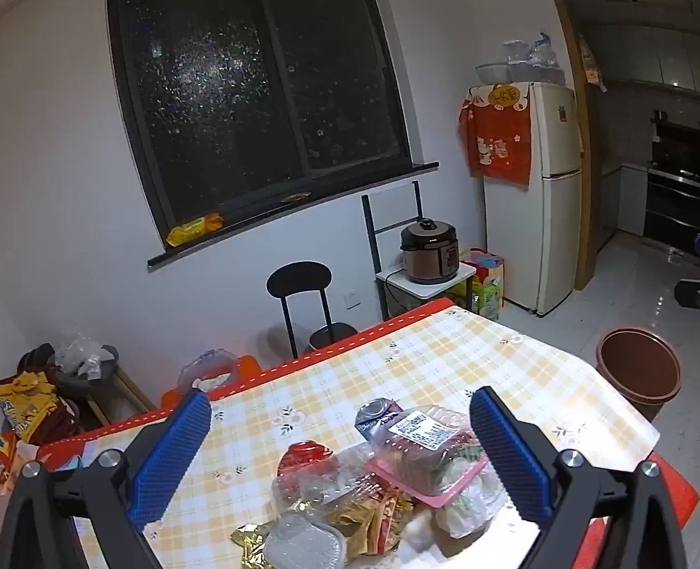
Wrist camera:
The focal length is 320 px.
**Question:** Tell me the distance from the viewpoint to the surface at [354, 154]. (Unit: m)
**Answer:** The distance between the lens and the surface at [354, 154] is 1.68 metres.

**Question:** What is the distance between the camera and the yellow-checked counter at [525, 380], in m?
**Answer:** From where the picture was taken, the yellow-checked counter at [525, 380] is about 0.54 metres away.

**Question:** What distance is the gold foil wrapper at [250, 561] from the camera at, in m?
**Answer:** The estimated depth of the gold foil wrapper at [250, 561] from the camera is 0.31 metres.

